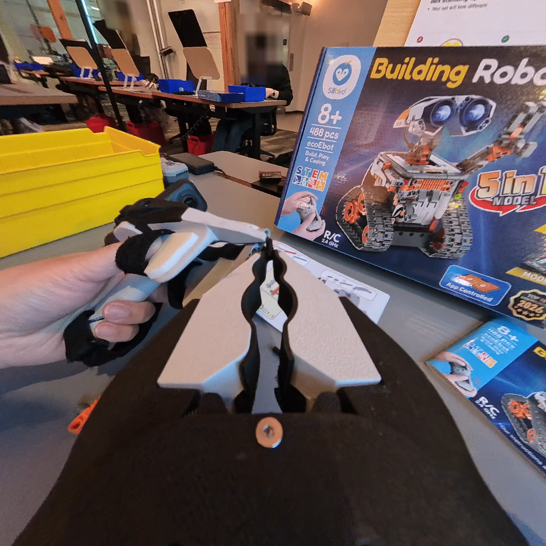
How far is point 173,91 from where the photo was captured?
227.0 centimetres

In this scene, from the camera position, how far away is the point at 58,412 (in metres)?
0.171

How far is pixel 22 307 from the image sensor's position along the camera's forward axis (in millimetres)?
136

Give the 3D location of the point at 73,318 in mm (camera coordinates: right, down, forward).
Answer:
(-143, 32, 164)

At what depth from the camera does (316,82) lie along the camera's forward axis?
28.5 cm

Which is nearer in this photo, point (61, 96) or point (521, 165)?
point (521, 165)

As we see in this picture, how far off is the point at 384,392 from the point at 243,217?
388mm

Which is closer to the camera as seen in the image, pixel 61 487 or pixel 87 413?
pixel 61 487

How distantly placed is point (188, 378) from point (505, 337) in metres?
0.309

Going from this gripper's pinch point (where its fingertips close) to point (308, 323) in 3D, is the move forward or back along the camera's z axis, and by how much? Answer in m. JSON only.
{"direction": "back", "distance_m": 0.070}

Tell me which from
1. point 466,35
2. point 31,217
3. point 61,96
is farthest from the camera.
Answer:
point 61,96

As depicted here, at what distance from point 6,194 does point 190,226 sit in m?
0.288

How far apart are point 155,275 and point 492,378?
0.285 meters

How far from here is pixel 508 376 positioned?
0.201 m

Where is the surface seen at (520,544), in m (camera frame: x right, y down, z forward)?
(0.042, 0.047, 0.039)

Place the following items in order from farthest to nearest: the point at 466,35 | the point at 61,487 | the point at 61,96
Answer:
1. the point at 61,96
2. the point at 466,35
3. the point at 61,487

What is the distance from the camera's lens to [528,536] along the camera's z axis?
5.24 inches

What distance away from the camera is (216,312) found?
0.289 feet

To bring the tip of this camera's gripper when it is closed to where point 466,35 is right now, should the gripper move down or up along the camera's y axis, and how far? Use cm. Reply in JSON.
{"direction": "up", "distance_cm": 26.0}

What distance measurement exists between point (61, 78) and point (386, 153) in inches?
211.05

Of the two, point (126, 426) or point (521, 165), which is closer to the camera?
point (126, 426)

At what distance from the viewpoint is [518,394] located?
0.191 metres

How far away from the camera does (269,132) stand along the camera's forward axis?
2673 millimetres

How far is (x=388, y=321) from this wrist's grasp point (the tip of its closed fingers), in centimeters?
17.2

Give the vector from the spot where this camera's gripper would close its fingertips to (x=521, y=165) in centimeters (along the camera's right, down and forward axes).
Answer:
(22.6, -8.4, 5.3)

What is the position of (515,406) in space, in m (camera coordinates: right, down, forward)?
(0.194, 0.107, 0.183)

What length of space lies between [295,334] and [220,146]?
2744 millimetres
